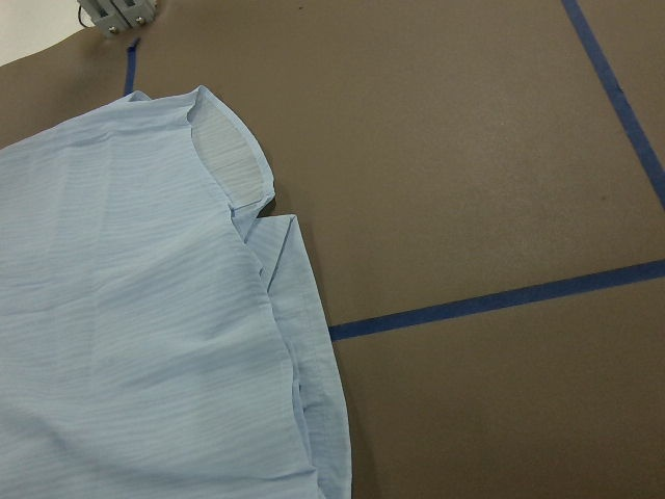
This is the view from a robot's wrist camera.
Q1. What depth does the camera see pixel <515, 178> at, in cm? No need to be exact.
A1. Approx. 32cm

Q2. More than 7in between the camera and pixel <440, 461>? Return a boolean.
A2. True

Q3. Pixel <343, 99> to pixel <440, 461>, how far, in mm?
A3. Approx. 278mm

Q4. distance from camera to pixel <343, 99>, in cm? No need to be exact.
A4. Approx. 40cm

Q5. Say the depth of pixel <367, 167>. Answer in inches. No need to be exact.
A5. Approx. 14in

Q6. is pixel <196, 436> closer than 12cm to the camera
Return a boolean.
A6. False

